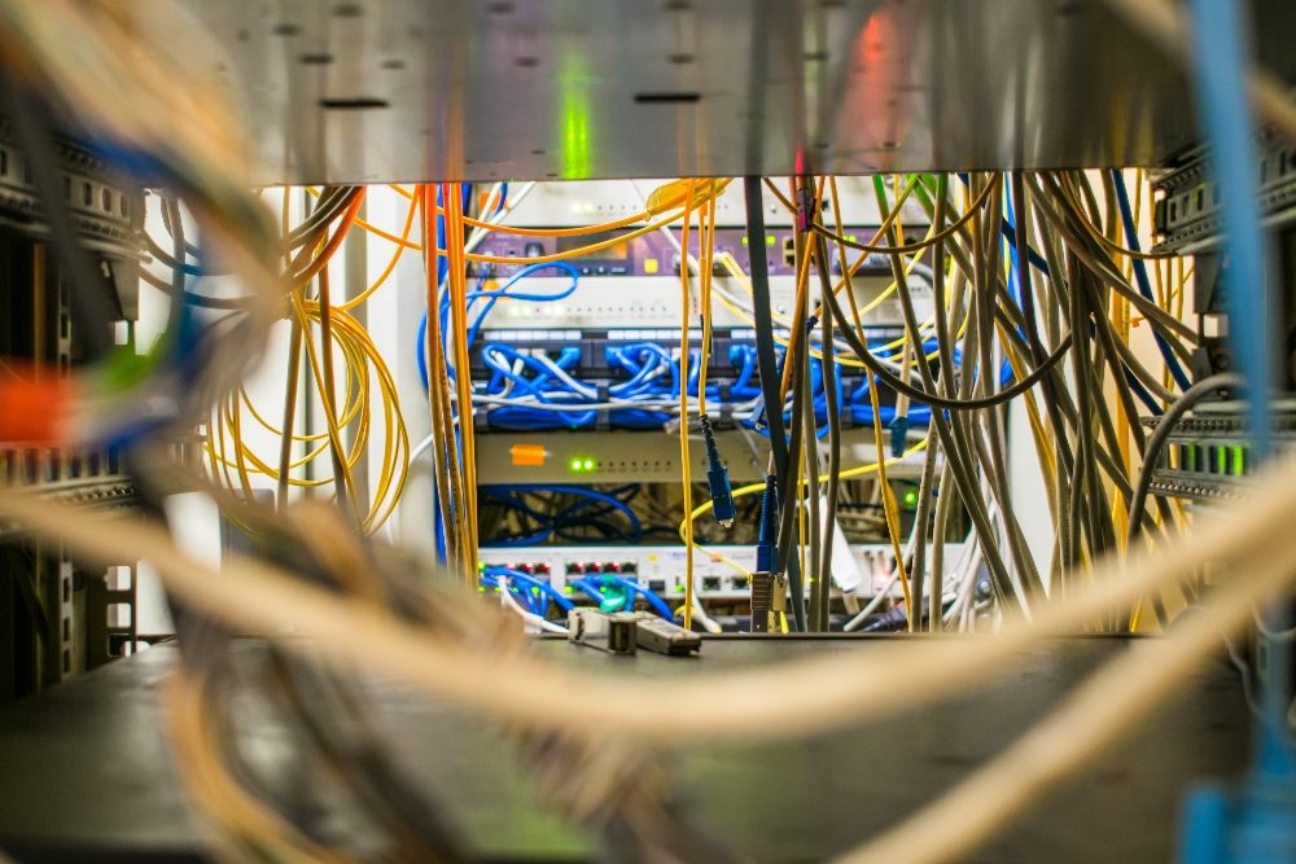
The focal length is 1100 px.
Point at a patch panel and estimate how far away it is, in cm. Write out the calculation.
Position in the image: (673, 566)
Opposite edges: (478, 558), (957, 558)
Span in pixels = 957 − 478 = 479 px
Actual span ≈ 43.0 cm
Depth = focal length × actual span / span in pixels = 1100 × 43.0 / 479 = 98.7 cm
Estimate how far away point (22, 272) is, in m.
0.429
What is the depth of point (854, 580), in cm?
93.7
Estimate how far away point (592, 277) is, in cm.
99.8
